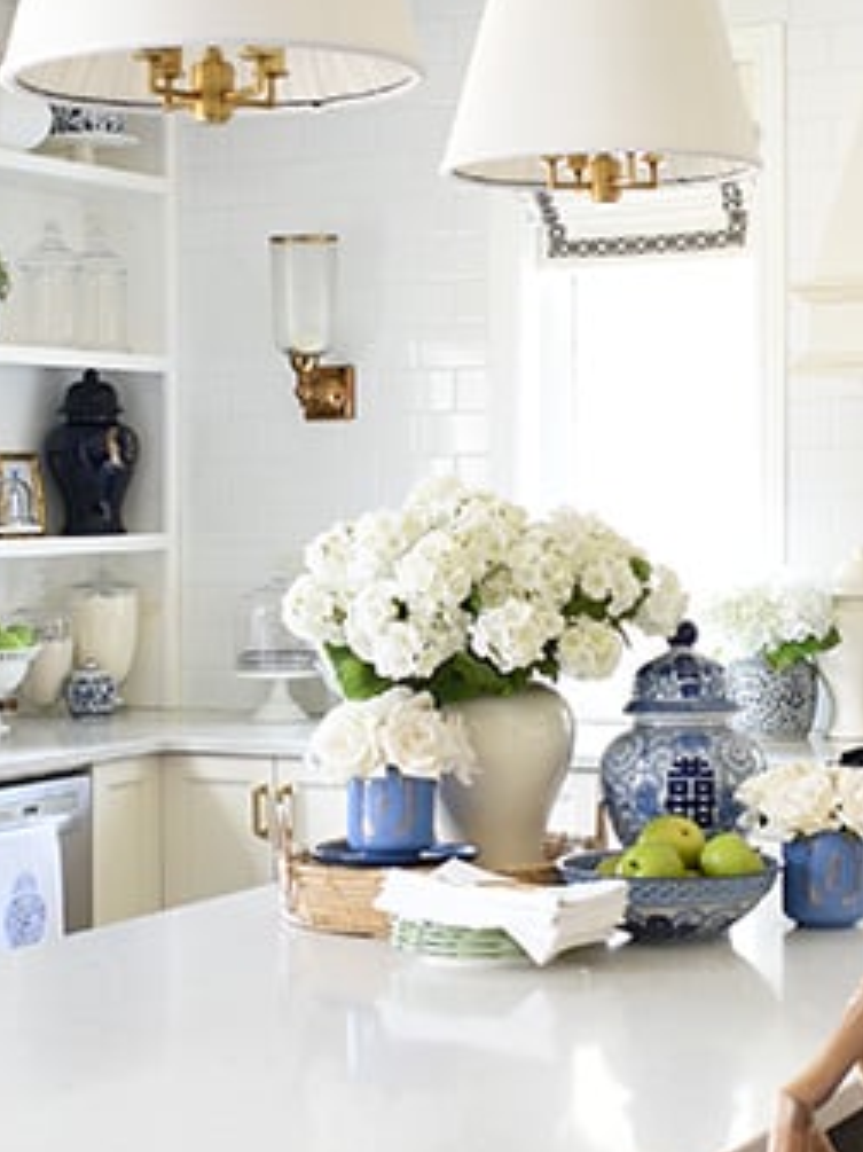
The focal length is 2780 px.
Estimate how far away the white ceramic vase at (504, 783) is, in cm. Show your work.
Edges: (524, 687), (507, 877)
Real size ≈ 22.8 cm
Size in pixels = √((524 - 507)² + (877 - 687)²) = 191 px
Depth = focal length × real size / size in pixels = 2780 × 22.8 / 191 = 331.9 cm
